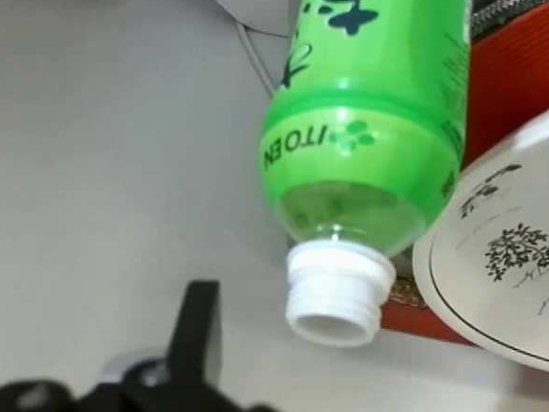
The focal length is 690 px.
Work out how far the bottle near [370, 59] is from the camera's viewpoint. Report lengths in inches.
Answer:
about 8.9 inches
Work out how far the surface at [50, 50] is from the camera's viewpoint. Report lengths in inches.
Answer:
about 31.6 inches
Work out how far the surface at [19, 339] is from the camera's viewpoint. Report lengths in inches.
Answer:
about 26.8 inches
